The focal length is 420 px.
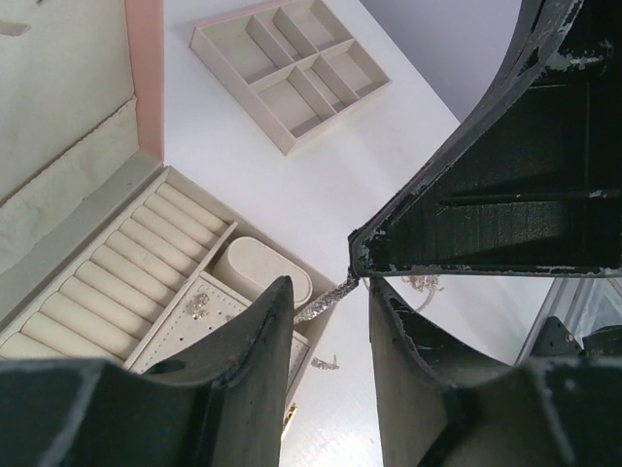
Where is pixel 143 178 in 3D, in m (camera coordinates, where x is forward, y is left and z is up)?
(0.304, 0.119, 0.039)

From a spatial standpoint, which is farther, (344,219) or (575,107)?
(344,219)

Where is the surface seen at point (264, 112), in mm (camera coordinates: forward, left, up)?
(461, 50, 133)

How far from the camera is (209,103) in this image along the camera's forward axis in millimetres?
460

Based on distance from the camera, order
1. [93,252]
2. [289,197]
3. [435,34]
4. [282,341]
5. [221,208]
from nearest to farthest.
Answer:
[282,341], [93,252], [221,208], [289,197], [435,34]

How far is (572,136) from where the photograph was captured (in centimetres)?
11.9

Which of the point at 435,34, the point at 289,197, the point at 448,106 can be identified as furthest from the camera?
the point at 448,106

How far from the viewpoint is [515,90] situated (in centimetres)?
11.5

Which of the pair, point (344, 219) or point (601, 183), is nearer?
point (601, 183)

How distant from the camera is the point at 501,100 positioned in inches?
4.63

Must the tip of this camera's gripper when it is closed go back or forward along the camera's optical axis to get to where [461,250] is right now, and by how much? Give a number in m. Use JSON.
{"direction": "back", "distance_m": 0.018}

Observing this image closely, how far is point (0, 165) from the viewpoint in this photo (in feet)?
0.66

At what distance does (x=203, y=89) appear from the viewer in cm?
46.3

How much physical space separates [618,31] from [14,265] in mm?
295

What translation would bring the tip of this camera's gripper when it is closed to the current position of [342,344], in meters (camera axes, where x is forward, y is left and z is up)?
(0.265, -0.025, -0.093)

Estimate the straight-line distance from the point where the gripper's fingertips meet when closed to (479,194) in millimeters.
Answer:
59

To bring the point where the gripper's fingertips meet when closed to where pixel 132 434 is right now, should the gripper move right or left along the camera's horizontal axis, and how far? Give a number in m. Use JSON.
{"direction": "left", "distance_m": 0.024}

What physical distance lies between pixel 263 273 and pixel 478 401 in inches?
10.78

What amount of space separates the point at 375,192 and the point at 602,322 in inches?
17.41

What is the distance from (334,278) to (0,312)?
0.28m

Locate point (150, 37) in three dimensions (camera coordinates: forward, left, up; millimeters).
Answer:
(233, 88, 107)

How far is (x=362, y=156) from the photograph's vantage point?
53.6cm

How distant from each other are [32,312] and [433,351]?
0.834 feet

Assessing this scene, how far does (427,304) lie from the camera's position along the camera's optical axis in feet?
1.59

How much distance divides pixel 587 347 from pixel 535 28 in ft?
1.45

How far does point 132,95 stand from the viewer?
0.27m

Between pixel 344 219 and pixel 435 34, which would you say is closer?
pixel 344 219
